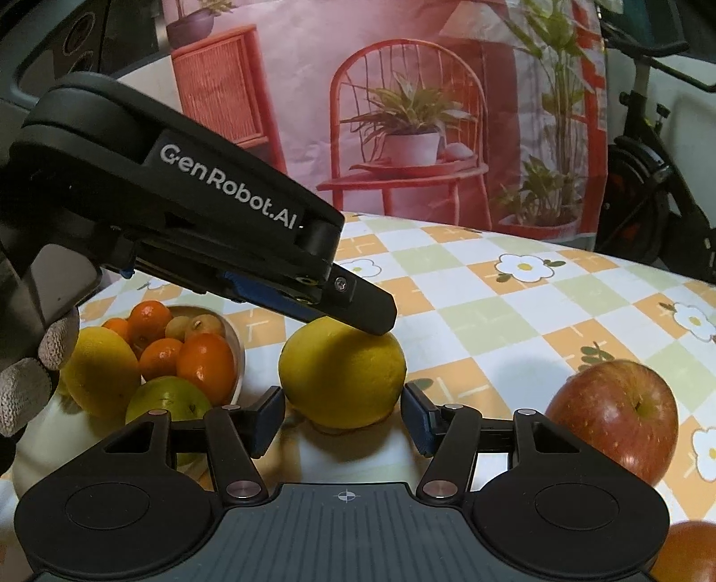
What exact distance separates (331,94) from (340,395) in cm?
73.2

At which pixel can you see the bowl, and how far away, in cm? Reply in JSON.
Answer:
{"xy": [235, 346], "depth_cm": 19.0}

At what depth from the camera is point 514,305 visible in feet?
0.74

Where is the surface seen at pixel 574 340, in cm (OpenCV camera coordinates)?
(15.4, 1.9, 18.3)

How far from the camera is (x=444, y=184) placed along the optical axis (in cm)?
78.7

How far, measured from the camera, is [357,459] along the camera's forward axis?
0.15 metres

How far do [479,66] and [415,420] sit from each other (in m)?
0.88

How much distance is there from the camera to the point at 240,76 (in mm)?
576

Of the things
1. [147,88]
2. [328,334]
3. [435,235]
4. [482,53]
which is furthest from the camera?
[147,88]

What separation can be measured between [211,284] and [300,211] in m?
0.09

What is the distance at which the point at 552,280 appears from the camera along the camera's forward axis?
245mm

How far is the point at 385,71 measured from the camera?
615mm

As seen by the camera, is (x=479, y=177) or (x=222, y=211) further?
(x=479, y=177)

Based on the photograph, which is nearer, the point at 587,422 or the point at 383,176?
the point at 587,422

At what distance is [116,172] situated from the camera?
0.148 ft

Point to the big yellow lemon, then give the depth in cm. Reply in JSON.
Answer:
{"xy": [343, 372], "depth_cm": 12.1}

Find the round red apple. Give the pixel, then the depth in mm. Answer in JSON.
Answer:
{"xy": [615, 413], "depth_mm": 81}

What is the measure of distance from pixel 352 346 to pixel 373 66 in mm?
749

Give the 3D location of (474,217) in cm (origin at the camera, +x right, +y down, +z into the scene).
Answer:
(36.2, -26.3, 84.9)

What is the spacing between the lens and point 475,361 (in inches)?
7.35
